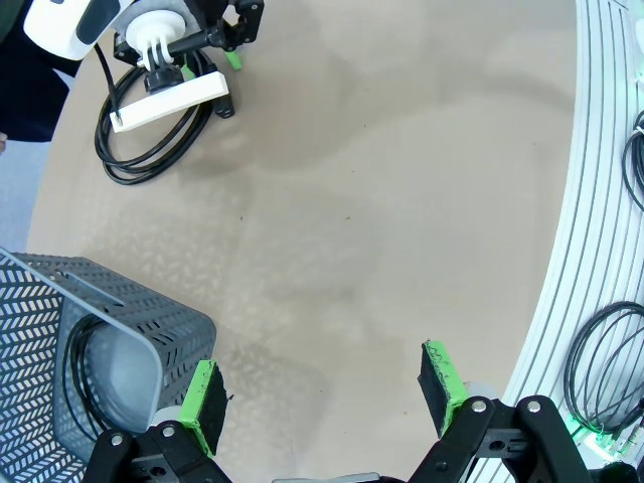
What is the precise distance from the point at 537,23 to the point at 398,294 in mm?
352

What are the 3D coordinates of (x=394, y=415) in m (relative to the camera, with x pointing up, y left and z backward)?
(-0.167, -0.073, -0.330)

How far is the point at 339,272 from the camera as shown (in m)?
0.334

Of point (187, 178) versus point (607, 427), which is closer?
point (187, 178)

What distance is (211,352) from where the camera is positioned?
1.136 ft

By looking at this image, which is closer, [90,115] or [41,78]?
[90,115]

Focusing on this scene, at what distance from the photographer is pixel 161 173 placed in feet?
1.152

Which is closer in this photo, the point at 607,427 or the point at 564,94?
the point at 564,94

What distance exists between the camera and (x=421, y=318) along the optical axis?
328 millimetres

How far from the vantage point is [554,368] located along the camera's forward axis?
1.500ft

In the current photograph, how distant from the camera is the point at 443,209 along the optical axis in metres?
0.326

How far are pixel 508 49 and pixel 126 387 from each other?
0.564 meters

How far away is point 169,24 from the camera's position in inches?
7.71

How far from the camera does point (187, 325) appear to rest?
0.297 metres

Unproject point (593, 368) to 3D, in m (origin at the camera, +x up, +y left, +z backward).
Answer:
(-0.196, -0.435, -0.443)

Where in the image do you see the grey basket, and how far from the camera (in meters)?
(91, 333), 0.348 meters

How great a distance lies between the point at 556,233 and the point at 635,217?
310 mm

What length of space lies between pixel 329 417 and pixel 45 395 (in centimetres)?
36.5
